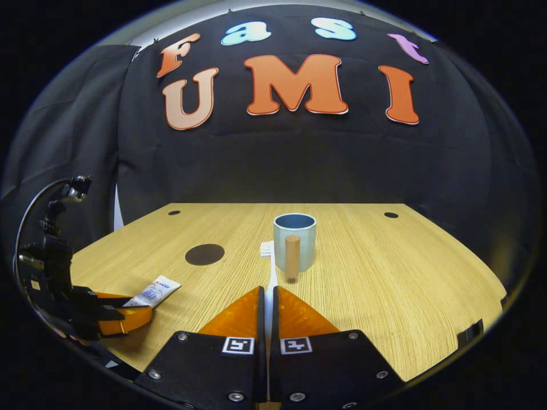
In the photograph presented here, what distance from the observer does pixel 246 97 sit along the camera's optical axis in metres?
0.534

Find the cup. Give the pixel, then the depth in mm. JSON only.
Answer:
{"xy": [294, 242], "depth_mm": 239}

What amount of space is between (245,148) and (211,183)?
0.220 m

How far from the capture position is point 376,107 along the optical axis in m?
0.466

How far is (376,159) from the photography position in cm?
55.9

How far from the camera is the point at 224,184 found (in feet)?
2.322

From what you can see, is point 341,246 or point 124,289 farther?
point 341,246

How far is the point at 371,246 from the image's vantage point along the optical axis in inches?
13.89

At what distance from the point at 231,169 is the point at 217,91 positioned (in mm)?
358

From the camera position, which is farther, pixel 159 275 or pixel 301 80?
pixel 301 80

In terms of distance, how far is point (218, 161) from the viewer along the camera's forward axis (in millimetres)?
667

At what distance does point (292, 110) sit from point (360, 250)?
0.522 m

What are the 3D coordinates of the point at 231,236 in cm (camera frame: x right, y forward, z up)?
(-10.7, 44.5, -8.9)

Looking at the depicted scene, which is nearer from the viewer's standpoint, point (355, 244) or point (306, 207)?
point (355, 244)

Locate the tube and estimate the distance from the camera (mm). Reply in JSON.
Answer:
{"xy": [155, 291], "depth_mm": 214}

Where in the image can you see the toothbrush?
[273, 279]

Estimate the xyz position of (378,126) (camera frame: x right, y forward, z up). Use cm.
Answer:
(36.3, 49.9, 31.2)

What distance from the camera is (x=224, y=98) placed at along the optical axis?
544 mm

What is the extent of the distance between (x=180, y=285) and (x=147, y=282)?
0.250 ft

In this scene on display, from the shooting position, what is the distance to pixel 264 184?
2.231ft
